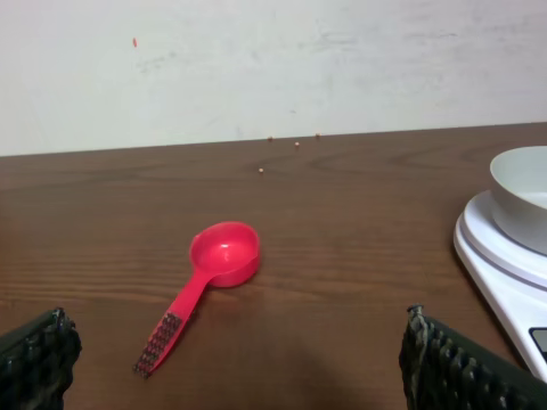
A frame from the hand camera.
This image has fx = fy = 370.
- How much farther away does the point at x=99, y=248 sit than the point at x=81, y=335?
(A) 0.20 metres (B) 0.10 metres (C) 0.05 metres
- (B) 0.10 metres
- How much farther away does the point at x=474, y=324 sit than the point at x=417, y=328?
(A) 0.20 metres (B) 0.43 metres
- (A) 0.20 metres
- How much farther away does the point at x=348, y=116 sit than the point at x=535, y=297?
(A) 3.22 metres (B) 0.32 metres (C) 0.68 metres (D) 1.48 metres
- (B) 0.32 metres
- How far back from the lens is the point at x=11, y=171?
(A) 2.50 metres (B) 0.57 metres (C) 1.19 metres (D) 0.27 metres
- (B) 0.57 metres
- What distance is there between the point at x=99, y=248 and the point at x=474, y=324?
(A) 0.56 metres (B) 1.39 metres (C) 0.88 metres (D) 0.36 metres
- (D) 0.36 metres
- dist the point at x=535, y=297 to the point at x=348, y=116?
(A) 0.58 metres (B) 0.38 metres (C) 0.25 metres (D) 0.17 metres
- (B) 0.38 metres
